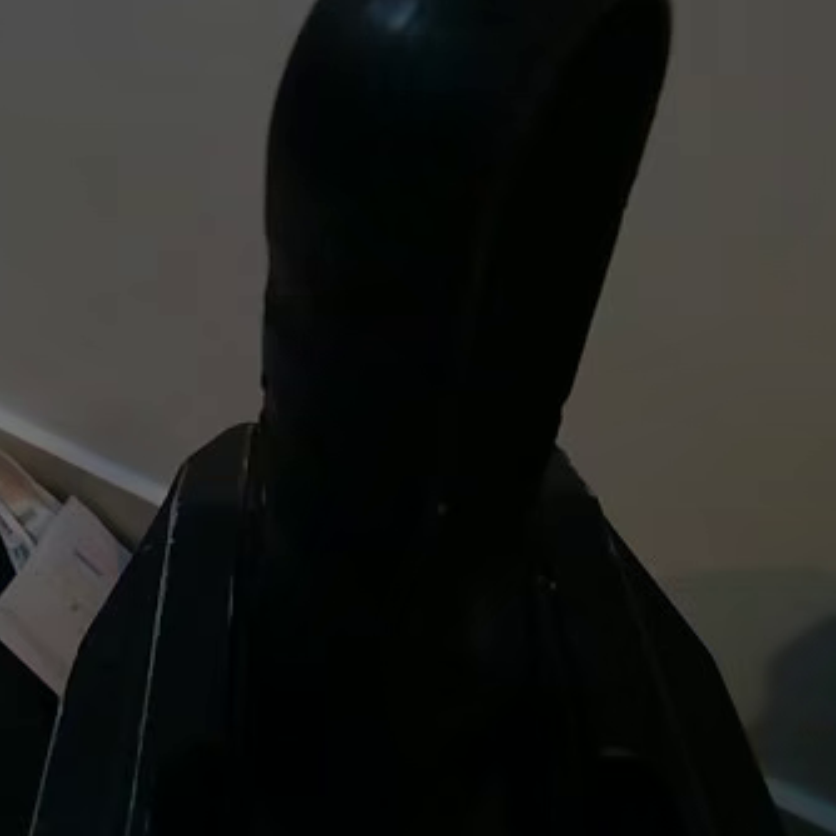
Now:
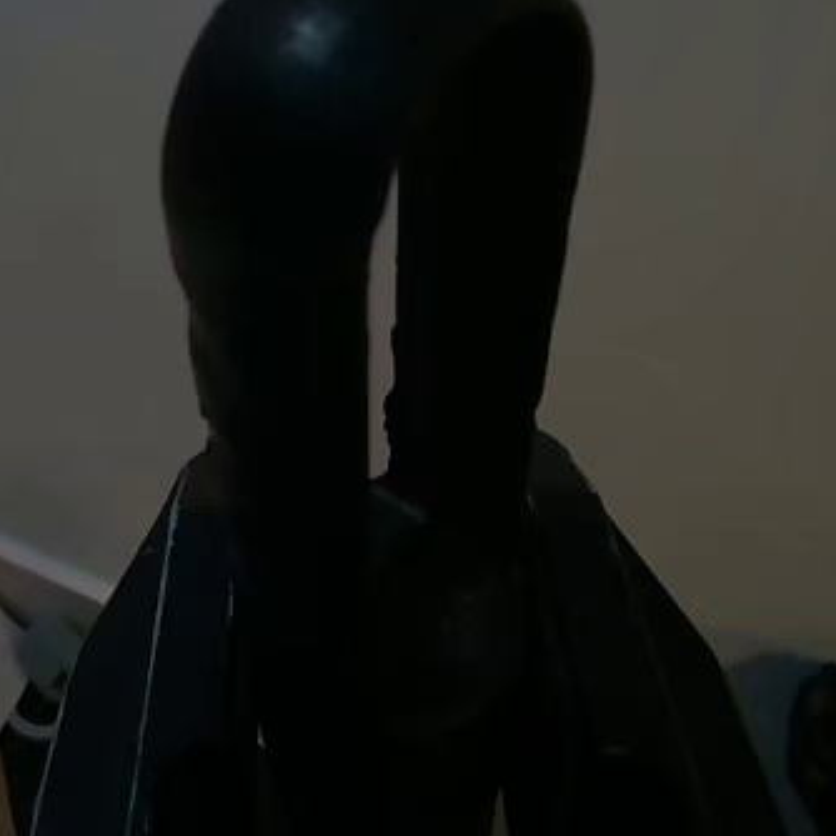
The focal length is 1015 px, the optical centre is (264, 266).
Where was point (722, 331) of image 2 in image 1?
out of view
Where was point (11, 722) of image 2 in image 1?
hidden
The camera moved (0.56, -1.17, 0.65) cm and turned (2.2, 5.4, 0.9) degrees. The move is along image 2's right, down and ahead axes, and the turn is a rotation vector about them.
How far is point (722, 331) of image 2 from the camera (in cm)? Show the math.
In image 1: out of view, so can't triangulate
Estimated depth ~ 31.4 cm
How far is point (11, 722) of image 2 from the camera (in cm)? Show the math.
In image 1: hidden, so can't triangulate
Estimated depth ~ 53.3 cm
